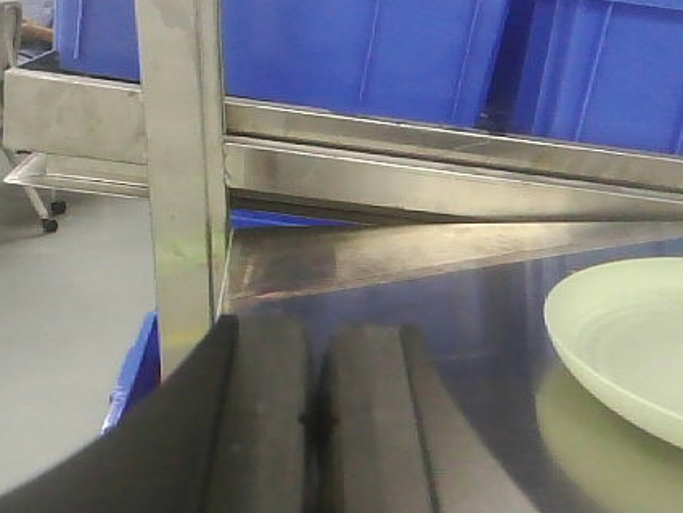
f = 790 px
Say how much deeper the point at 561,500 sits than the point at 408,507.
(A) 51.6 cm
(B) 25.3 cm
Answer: B
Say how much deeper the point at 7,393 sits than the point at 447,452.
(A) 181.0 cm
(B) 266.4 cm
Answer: A
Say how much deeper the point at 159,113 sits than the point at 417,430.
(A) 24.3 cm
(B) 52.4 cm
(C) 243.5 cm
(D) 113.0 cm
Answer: B
